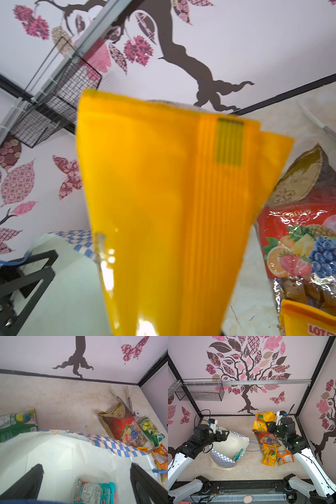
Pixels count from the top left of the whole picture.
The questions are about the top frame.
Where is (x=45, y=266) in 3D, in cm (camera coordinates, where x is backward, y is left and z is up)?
(-35.5, 22.6, -16.9)

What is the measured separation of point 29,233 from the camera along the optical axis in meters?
0.679

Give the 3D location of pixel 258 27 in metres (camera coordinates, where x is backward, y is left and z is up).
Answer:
(-0.426, -0.213, 0.308)

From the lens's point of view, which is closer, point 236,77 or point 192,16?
point 192,16

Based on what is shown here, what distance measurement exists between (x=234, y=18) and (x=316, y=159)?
1.111ft

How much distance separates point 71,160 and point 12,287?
64.3 centimetres

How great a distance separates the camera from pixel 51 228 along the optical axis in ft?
2.410

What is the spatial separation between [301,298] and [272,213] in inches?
4.77

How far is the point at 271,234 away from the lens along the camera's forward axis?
335 mm

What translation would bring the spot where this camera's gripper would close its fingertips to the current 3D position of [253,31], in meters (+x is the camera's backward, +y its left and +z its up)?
(-0.338, -0.206, 0.351)

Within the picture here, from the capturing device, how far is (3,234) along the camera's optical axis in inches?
24.60

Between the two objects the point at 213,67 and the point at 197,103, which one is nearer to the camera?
the point at 213,67

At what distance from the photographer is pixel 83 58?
0.509 m

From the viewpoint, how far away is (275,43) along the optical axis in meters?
0.445

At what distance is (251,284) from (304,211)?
6.69 inches

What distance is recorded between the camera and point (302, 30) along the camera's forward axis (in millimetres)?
415

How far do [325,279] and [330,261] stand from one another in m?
0.025

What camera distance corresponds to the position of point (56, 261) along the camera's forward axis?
0.380 meters

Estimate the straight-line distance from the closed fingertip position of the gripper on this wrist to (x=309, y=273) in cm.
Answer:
31.7

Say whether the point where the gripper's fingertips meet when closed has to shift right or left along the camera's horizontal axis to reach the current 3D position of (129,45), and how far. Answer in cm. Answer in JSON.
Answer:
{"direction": "left", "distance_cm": 10.5}

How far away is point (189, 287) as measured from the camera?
62 millimetres

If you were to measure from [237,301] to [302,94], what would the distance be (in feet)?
1.583

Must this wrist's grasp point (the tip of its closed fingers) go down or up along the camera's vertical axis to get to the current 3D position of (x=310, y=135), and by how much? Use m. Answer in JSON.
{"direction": "up", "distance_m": 0.116}

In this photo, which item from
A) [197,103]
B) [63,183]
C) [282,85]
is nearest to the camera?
[282,85]

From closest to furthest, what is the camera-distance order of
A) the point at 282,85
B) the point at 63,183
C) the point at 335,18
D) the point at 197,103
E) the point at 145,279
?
the point at 145,279 → the point at 335,18 → the point at 282,85 → the point at 197,103 → the point at 63,183

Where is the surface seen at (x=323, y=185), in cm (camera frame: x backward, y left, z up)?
(-32.4, -26.4, -2.8)

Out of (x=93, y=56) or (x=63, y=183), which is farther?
(x=63, y=183)
